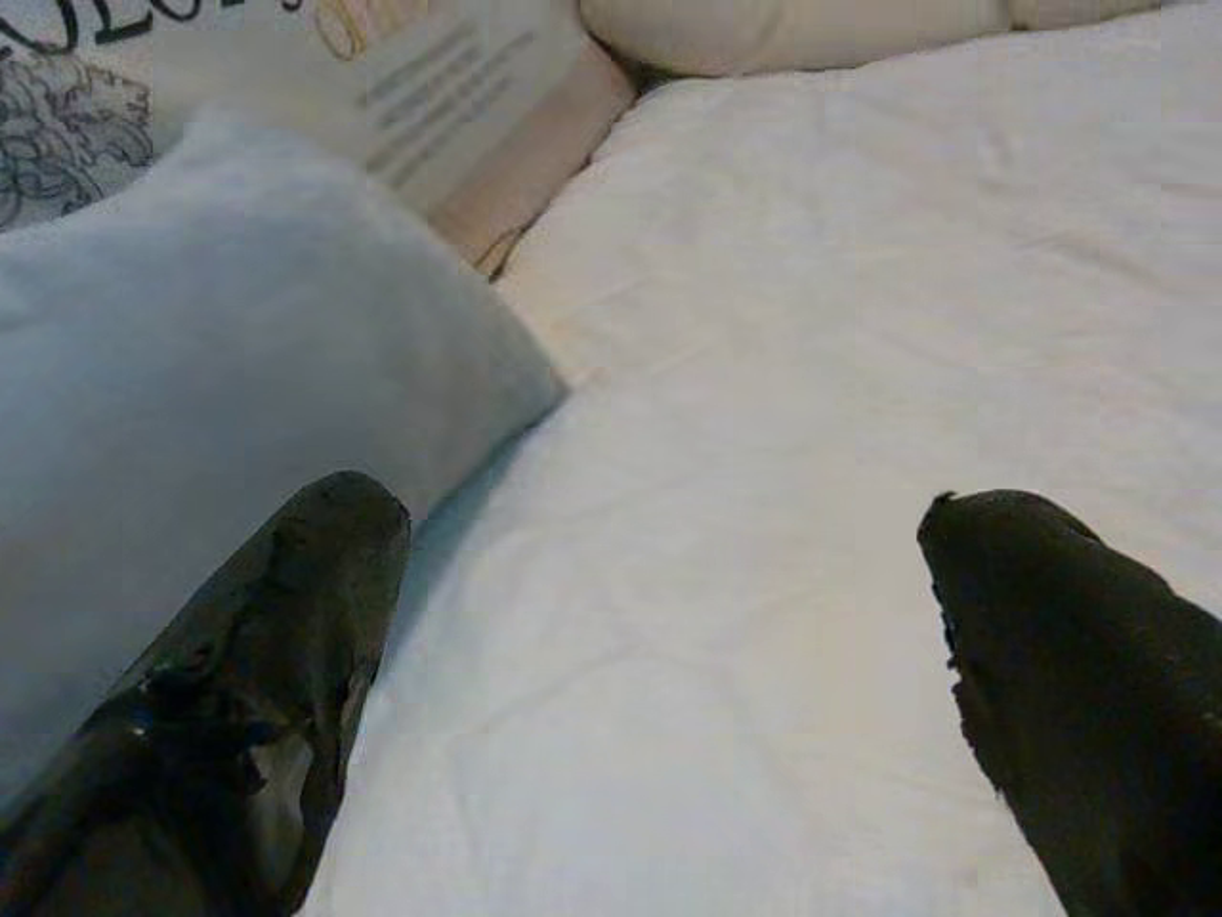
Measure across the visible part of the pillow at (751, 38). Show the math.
Physical size ~ 42.8 cm
Edges: (604, 38), (965, 38)
Apparent size = 965 - 604 = 361 px
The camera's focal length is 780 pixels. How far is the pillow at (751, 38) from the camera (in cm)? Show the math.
Depth = focal length * physical size / apparent size = 780 * 42.8 / 361 = 92.5 cm
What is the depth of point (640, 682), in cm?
32.2
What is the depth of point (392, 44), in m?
0.61
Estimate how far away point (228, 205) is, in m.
0.32
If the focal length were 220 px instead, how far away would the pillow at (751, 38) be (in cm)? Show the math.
Depth = focal length * physical size / apparent size = 220 * 42.8 / 361 = 26.1 cm
